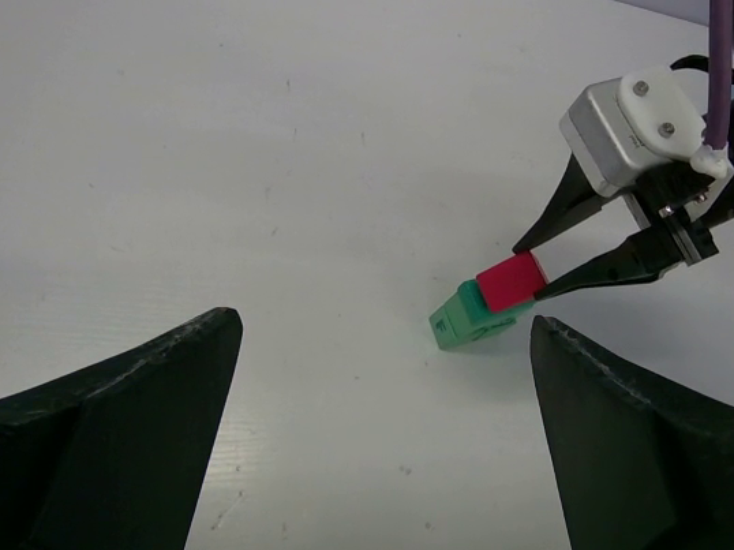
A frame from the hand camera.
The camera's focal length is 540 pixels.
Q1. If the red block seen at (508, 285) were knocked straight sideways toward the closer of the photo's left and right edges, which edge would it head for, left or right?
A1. right

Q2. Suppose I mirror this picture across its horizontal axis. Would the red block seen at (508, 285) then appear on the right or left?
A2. right

